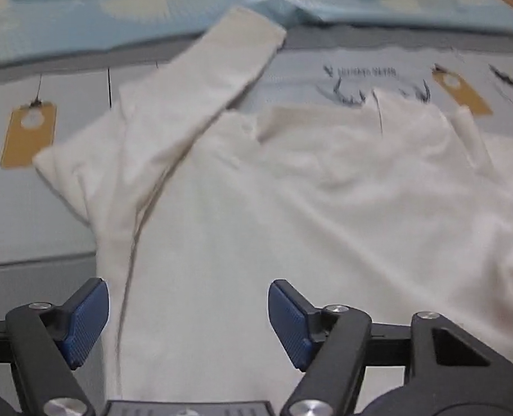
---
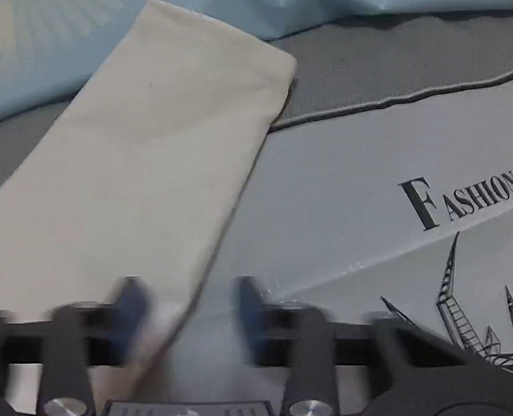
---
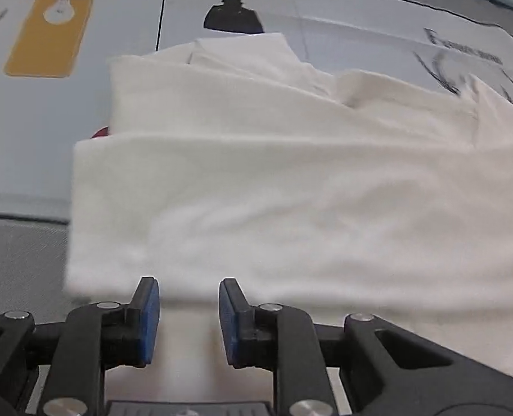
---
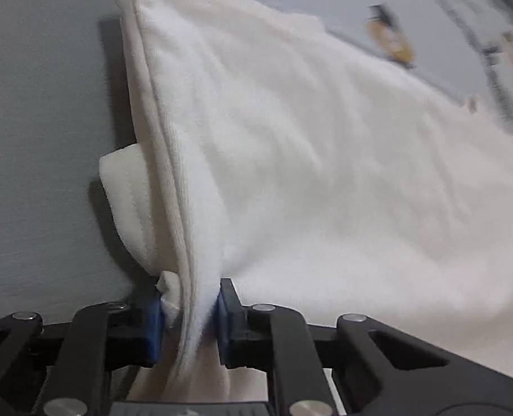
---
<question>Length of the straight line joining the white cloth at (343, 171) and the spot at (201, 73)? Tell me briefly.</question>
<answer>I get 9.0 centimeters.</answer>
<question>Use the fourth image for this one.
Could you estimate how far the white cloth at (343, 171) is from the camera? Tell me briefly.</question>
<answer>I'd estimate 22.0 centimeters.</answer>
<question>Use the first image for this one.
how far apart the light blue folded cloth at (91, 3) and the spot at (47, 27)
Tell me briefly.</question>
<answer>That's roughly 9.2 centimeters.</answer>
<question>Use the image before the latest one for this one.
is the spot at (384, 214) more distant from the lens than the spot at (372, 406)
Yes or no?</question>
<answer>Yes.</answer>
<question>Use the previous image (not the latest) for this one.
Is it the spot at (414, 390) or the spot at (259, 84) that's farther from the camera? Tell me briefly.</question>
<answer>Probably the spot at (259, 84).</answer>
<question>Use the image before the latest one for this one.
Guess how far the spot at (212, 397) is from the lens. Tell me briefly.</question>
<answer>Looks like 21.1 centimeters.</answer>
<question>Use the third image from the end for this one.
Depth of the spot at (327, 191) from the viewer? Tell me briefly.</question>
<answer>16.8 centimeters.</answer>
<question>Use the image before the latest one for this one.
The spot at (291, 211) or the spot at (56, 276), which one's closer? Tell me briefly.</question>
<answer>The spot at (56, 276) is nearer.</answer>
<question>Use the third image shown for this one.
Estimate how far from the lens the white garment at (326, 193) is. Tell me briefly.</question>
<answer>Looks like 27.4 centimeters.</answer>
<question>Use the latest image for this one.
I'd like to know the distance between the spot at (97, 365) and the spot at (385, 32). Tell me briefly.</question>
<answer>I'd say 37.7 centimeters.</answer>
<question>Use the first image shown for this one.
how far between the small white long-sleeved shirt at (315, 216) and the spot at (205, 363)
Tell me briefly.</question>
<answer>roughly 16.2 centimeters</answer>
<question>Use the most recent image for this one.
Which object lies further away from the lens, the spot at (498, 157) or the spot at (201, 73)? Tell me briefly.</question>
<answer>The spot at (498, 157) is the more distant one.</answer>
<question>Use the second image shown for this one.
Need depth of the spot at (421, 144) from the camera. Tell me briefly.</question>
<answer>Estimated at 18.4 centimeters.</answer>
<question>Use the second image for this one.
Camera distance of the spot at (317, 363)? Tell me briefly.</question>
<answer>Maybe 7.9 centimeters.</answer>
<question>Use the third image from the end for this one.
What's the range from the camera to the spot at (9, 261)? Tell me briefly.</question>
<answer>Approximately 14.6 centimeters.</answer>
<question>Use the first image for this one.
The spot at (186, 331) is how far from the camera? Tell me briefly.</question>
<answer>I'd say 28.0 centimeters.</answer>
